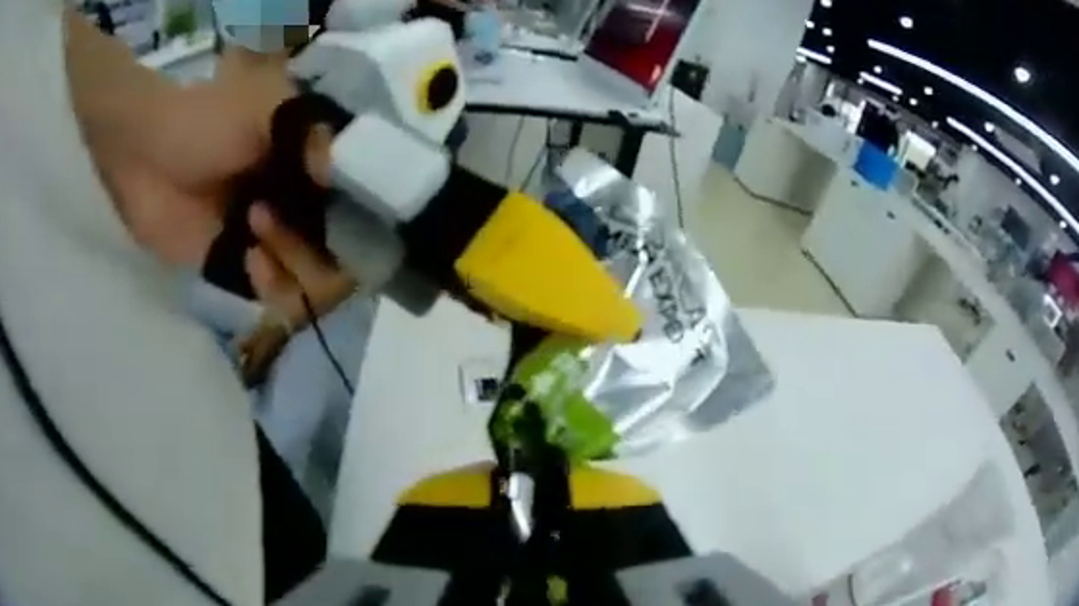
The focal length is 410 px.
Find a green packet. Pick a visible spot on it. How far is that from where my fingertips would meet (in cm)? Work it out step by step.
Where the fingertips would meet: pixel (565, 449), depth: about 12.8 cm
Green packet: pixel (553, 371), depth: about 10.5 cm
Ahead = object depth - fingertip depth = 10.5 - 12.8 = -2.3 cm
Right of the fingertips: about -0.6 cm
Down from the fingertips: about -3.2 cm
Total distance = sqrt(ahead^2 + right^2 + down^2) = sqrt((-2.3)^2 + (-0.6)^2 + (-3.2)^2) = 4.0 cm
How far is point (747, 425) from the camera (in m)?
0.33
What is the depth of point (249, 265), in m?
0.14
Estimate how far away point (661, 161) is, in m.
1.84
